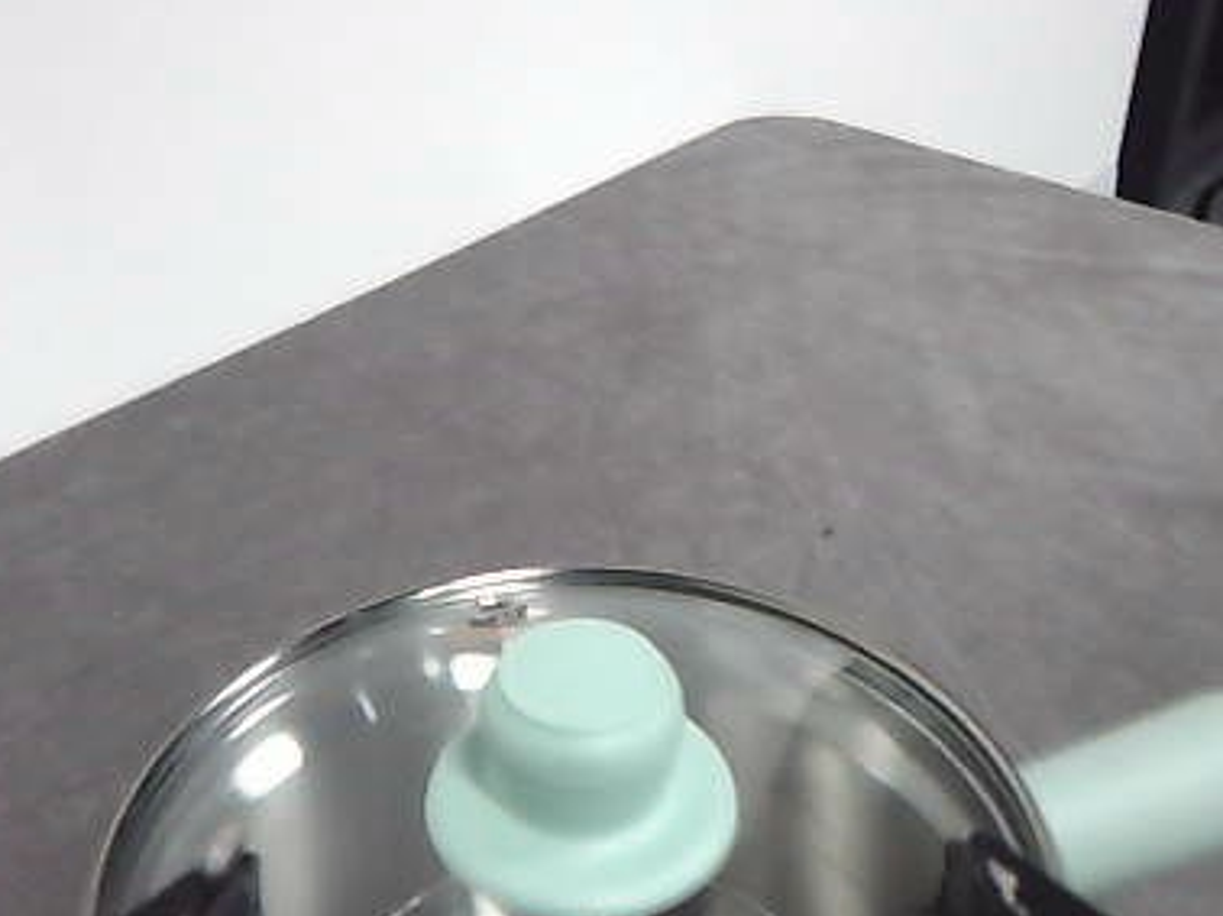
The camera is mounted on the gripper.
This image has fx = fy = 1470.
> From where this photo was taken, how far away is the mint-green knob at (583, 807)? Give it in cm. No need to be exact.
About 22 cm
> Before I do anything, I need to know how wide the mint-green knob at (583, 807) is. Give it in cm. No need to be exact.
About 4 cm
